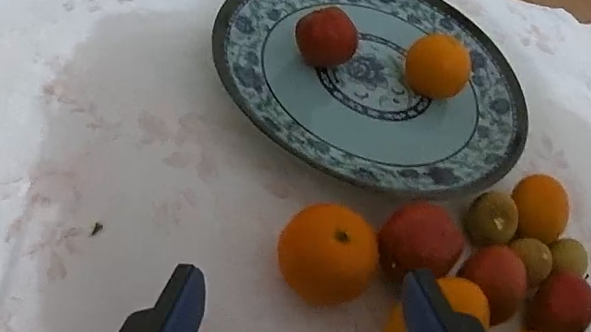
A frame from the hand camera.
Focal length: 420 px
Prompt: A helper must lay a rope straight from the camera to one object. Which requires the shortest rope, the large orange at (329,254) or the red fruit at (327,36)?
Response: The large orange

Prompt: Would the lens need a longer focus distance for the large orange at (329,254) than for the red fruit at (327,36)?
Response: No

